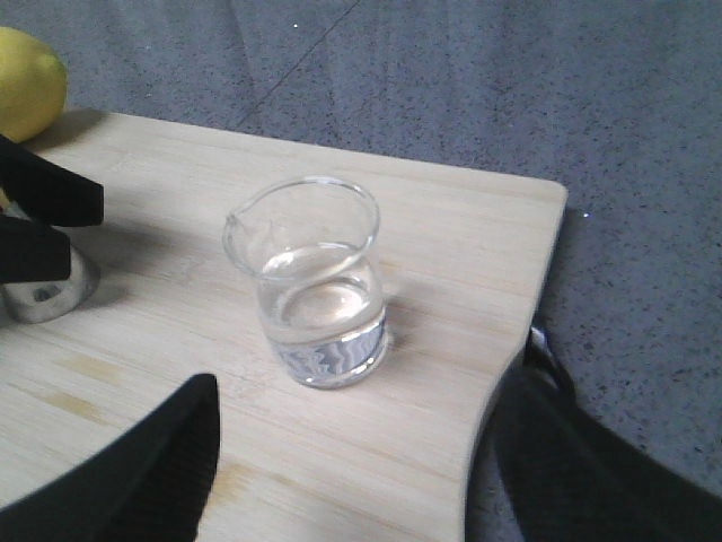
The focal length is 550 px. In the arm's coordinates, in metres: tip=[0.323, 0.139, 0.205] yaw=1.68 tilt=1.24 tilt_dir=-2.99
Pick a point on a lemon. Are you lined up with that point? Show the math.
Lemon: at (34, 79)
Going straight down, the gripper lands at: (397, 535)
Gap right in the picture: about -0.186 m
Gap up in the picture: about 0.246 m
Picture right, in the arm's axes = (cos(yaw), sin(yaw)) = (cos(1.68), sin(1.68)) = (-0.109, 0.994)
Picture up, in the arm's axes = (-sin(yaw), cos(yaw)) = (-0.994, -0.109)
Move = gap right * picture right + gap up * picture up = -0.186 * (-0.109, 0.994) + 0.246 * (-0.994, -0.109) = (-0.224, -0.212) m
Goal = tip + move = (0.323, 0.139) + (-0.224, -0.212) = (0.099, -0.073) m
Length of the move = sqrt((-0.224)^2 + (-0.212)^2) = 0.308 m
Lined up (within 0.02 m)? 0.308 >= 0.02, so no
